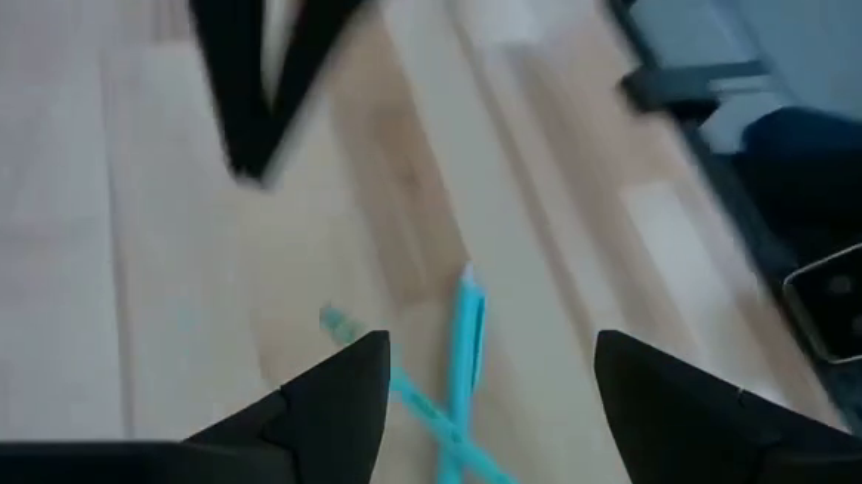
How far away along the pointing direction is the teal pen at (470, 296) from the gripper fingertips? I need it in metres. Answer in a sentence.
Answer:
Moving straight along its axis, the tool tip reaches the level of the teal pen at (470, 296) after 0.081 m.
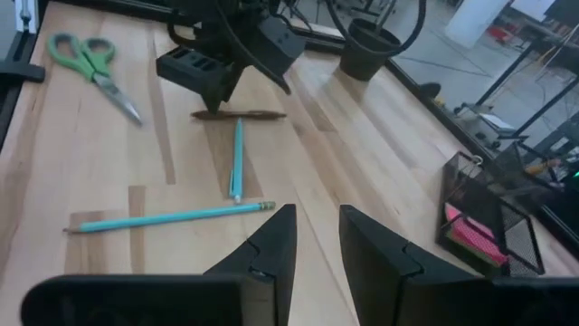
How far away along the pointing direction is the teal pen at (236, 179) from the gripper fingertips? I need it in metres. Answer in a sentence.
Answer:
Moving straight along its axis, the tool tip reaches the level of the teal pen at (236, 179) after 0.203 m.
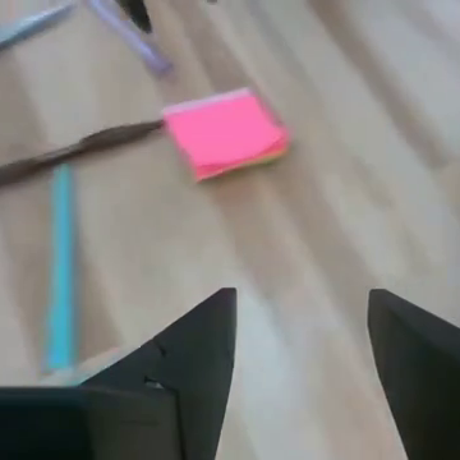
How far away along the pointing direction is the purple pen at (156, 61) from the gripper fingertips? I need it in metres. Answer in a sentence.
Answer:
Moving straight along its axis, the tool tip reaches the level of the purple pen at (156, 61) after 0.274 m.
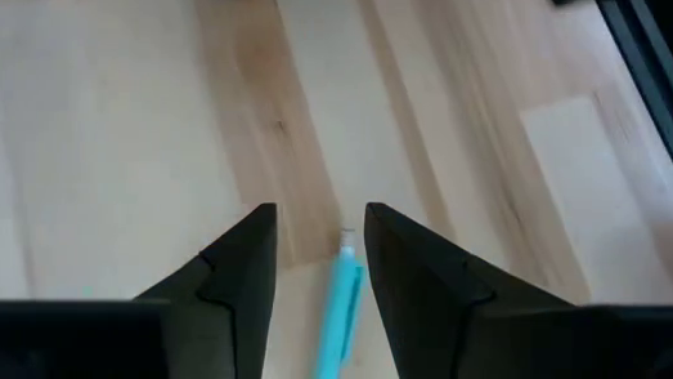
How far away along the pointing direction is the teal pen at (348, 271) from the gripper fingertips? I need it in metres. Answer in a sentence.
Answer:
Moving straight along its axis, the tool tip reaches the level of the teal pen at (348, 271) after 0.040 m.
